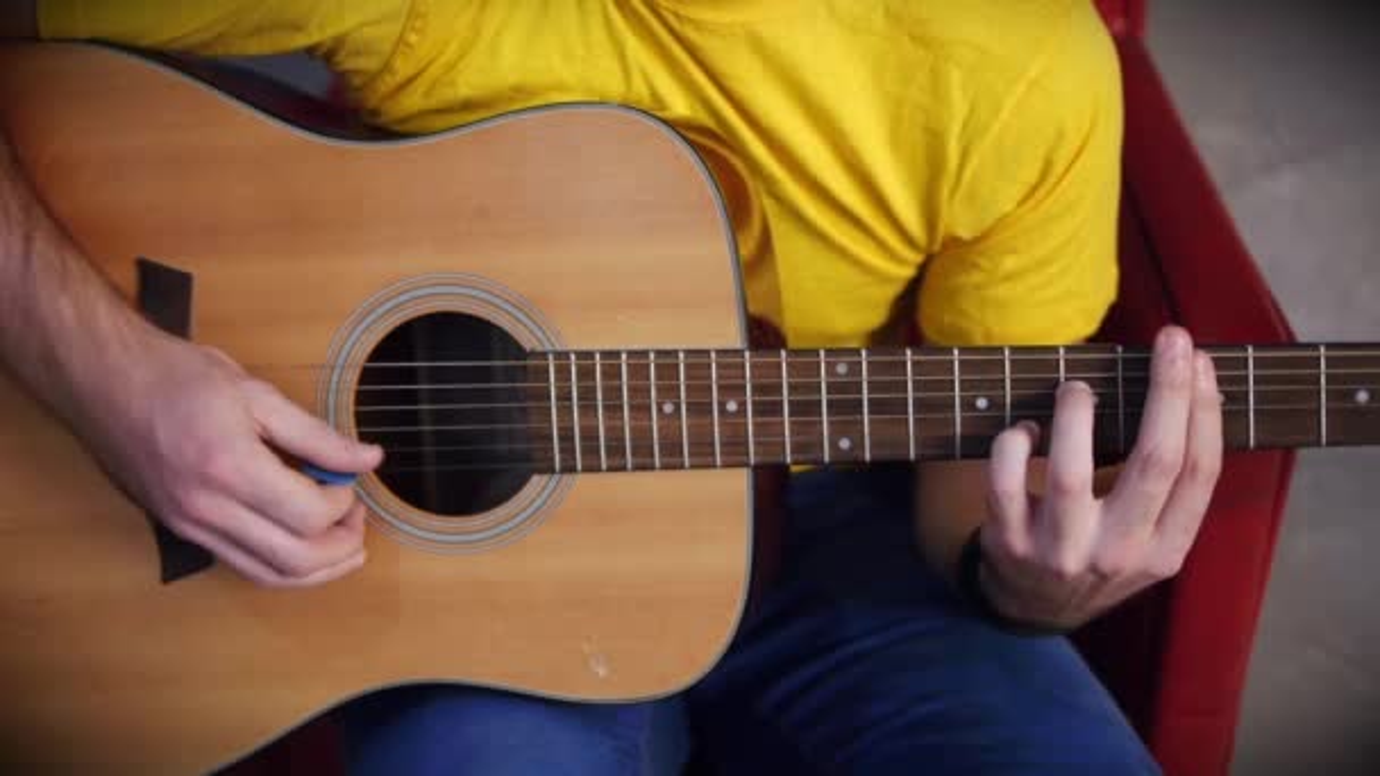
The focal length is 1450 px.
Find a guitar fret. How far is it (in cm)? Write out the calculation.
Position in the image: (554, 414)
Edge pixels: (550, 355), (557, 473)
Apparent size = sqrt((557 - 550)^2 + (473 - 355)^2) = 118 px
Actual size ≈ 5.5 cm
Distance = focal length * actual size / apparent size = 1450 * 5.5 / 118 = 67.6 cm
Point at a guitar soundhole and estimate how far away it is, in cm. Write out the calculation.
Position in the image: (448, 414)
Edge pixels: (425, 316), (470, 513)
Apparent size = sqrt((470 - 425)^2 + (513 - 316)^2) = 202 px
Actual size ≈ 9.7 cm
Distance = focal length * actual size / apparent size = 1450 * 9.7 / 202 = 69.6 cm
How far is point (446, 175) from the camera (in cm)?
68.5
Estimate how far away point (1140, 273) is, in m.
0.830
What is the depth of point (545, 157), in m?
0.688
